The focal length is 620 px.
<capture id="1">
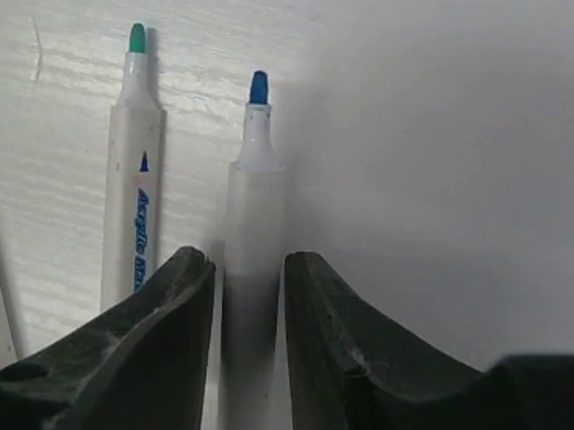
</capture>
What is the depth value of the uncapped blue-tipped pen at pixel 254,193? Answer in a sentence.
I'd estimate 13.9 centimetres.
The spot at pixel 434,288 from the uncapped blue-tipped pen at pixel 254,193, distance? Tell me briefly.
Roughly 5.3 centimetres.
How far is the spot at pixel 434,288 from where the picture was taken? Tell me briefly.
About 15.7 centimetres from the camera.
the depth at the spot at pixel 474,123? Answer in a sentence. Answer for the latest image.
The spot at pixel 474,123 sits about 15.1 centimetres away.
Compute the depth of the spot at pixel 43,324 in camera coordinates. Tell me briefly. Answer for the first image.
Maybe 16.3 centimetres.
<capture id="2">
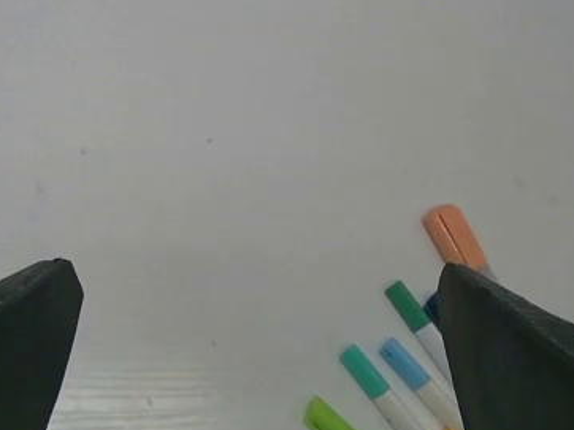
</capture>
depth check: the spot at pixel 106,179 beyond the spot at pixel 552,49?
No.
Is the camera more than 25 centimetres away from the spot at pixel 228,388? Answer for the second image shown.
Yes.
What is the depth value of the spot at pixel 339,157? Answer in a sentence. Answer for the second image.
That's 40.7 centimetres.
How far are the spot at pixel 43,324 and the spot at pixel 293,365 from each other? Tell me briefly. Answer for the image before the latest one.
7.5 centimetres
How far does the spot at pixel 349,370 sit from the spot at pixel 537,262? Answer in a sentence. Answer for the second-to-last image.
That's roughly 9.6 centimetres.
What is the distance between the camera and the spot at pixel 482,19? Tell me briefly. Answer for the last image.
Depth: 50.0 centimetres.
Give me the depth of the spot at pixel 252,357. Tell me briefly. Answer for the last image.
Depth: 33.8 centimetres.
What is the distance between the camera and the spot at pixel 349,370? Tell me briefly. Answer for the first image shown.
Looks like 7.6 centimetres.
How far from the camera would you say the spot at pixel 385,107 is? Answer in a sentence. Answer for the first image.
The depth is 15.2 centimetres.
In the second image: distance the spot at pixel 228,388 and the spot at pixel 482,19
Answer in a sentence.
It comes to 35.7 centimetres.
